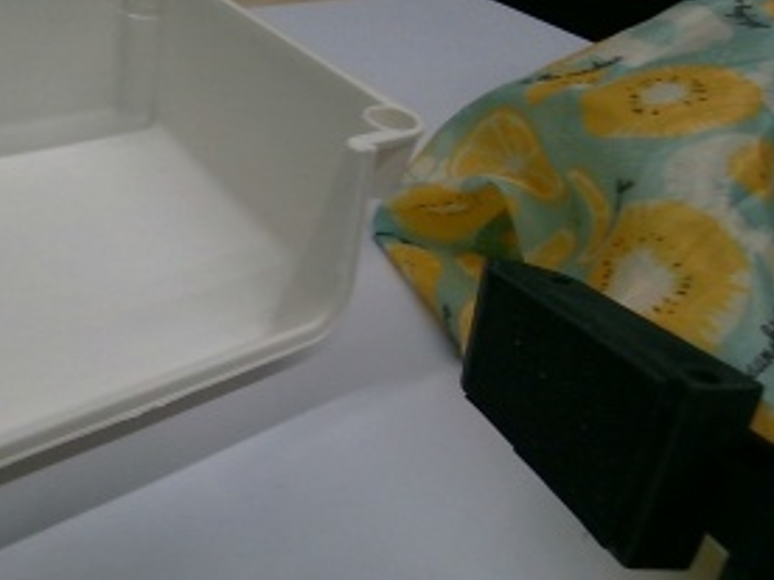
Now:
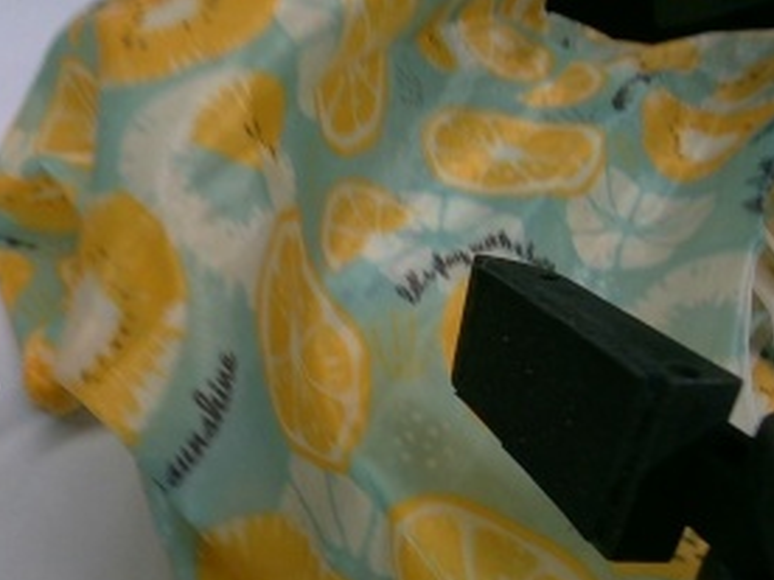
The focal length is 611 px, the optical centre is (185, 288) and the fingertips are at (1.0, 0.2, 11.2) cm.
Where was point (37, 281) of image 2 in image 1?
[448, 268]
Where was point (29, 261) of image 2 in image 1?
[433, 256]
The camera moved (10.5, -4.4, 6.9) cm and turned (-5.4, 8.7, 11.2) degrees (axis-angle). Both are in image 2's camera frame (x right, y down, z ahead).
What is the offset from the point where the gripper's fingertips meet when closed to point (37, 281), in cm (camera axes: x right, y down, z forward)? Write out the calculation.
In image 1: (448, 268)
Lens distortion: small
Corrected for the turn = (448, 268) rotated by (5.4, -8.7, -11.2) degrees = (333, 173)
Disparity in x = 333 − 37 = 296 px
Pixels from centre = 333 − 185 = 148 px
Depth = (focal length × move right − pixels from centre × move ahead) ÷ disparity = (611 × 10.5 − 148 × 6.9) ÷ 296 = (6415.5 − 1021.2) ÷ 296 = 5394.3 ÷ 296 = 18.2 cm
Right of the camera = (x − centre x) × depth ÷ focal length = (37 − 185) × 18.2 ÷ 611 = -4.4 cm
Down from the camera = (y − centre y) × depth ÷ focal length = (281 − 288) × 18.2 ÷ 611 = -0.2 cm
From the fingertips = (right, down, depth) − fingertips = (-4.4, -0.2, 18.2) − (1.0, 0.2, 11.2) = (-5.4, -0.4, 7.0) cm
Between the fingers? no
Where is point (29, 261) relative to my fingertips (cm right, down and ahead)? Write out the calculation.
In image 1: (433, 256)
Lens distortion: small
Corrected for the turn = (433, 256) rotated by (5.4, -8.7, -11.2) degrees = (317, 164)
Disparity in x = 317 − 29 = 288 px
Pixels from centre = 317 − 185 = 132 px
Depth = (focal length × move right − pixels from centre × move ahead) ÷ disparity = (611 × 10.5 − 132 × 6.9) ÷ 288 = (6415.5 − 910.8) ÷ 288 = 5504.7 ÷ 288 = 19.1 cm
Right of the camera = (x − centre x) × depth ÷ focal length = (29 − 185) × 19.1 ÷ 611 = -4.9 cm
Down from the camera = (y − centre y) × depth ÷ focal length = (261 − 288) × 19.1 ÷ 611 = -0.8 cm
From the fingertips = (right, down, depth) − fingertips = (-4.9, -0.8, 19.1) − (1.0, 0.2, 11.2) = (-5.9, -1.0, 7.9) cm
Between the fingers? no
